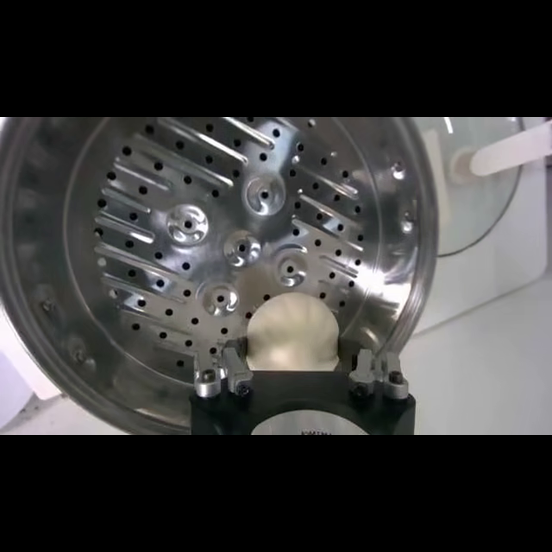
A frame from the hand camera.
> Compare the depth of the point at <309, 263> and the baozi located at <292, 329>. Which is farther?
The point at <309, 263>.
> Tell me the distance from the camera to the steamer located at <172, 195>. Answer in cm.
Approx. 23.7 cm.
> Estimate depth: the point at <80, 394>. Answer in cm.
Approx. 18.5 cm.
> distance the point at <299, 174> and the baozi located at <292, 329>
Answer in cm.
Approx. 13.7 cm.
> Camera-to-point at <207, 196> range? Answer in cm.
Approx. 24.4 cm.
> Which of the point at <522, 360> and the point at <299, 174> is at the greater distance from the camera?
The point at <522, 360>.
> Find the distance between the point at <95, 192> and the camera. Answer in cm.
Approx. 22.3 cm.
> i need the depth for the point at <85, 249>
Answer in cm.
Approx. 23.0 cm.
